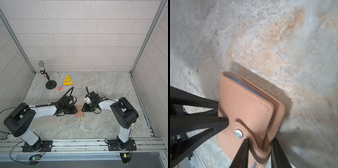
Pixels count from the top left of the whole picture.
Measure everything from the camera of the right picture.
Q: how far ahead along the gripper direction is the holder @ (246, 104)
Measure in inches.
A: 0.6 in
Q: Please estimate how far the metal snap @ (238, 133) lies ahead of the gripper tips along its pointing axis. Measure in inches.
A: 0.4 in
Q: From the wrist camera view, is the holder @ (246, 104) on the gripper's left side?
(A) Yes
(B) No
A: A
